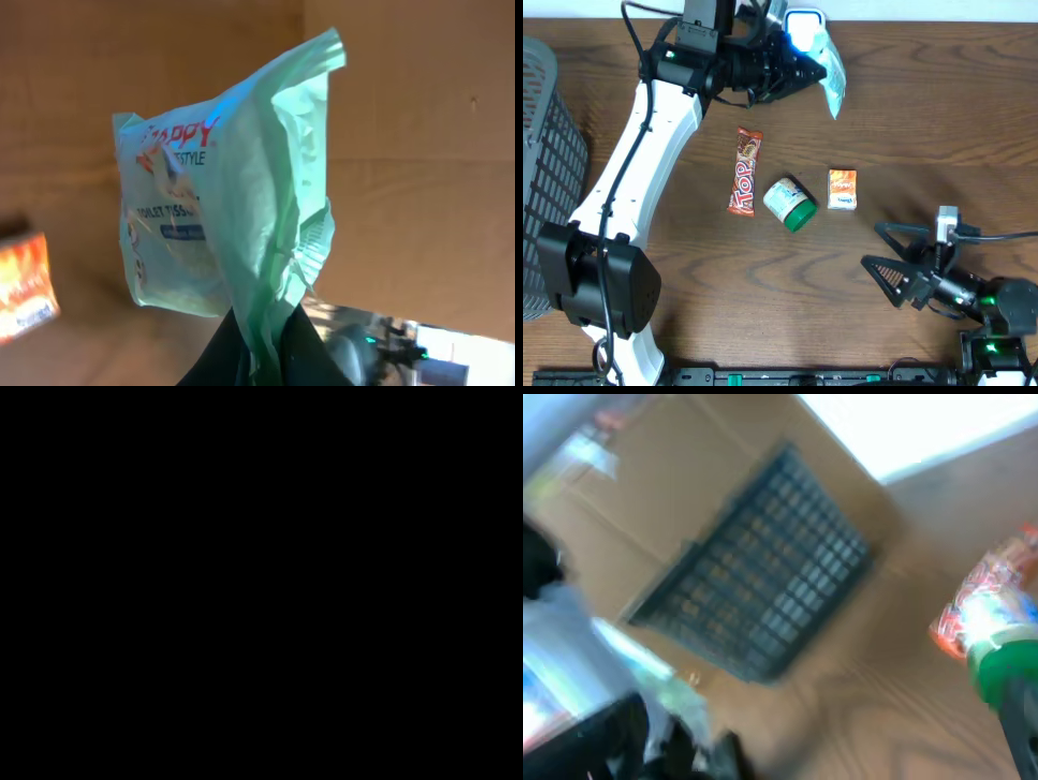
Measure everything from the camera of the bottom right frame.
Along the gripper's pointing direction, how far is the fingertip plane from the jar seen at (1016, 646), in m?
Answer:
~0.125 m.
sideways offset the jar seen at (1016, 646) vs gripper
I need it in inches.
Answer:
Right by 5.3 in.
